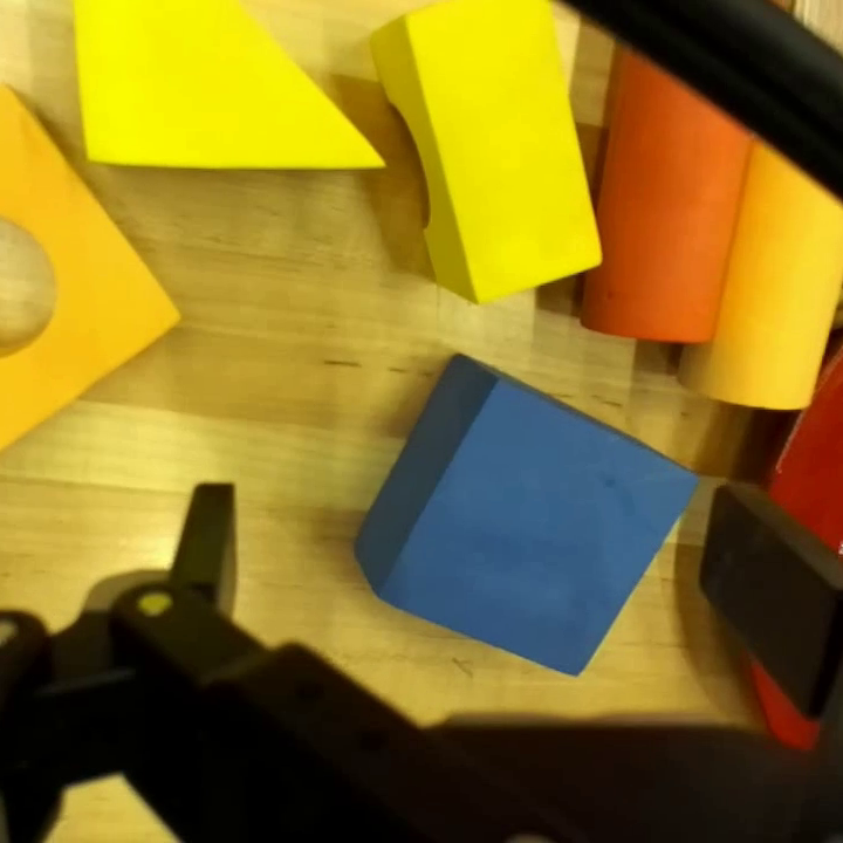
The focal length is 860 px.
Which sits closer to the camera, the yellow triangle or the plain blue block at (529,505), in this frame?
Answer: the yellow triangle
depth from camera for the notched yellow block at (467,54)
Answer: 21.6 cm
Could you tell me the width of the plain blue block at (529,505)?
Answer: 8.3 cm
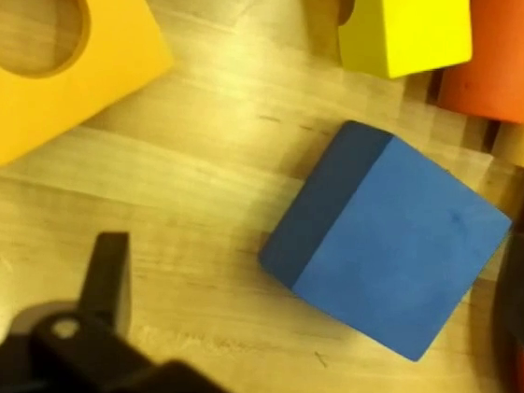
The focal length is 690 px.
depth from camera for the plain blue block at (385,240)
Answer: 28.1 cm
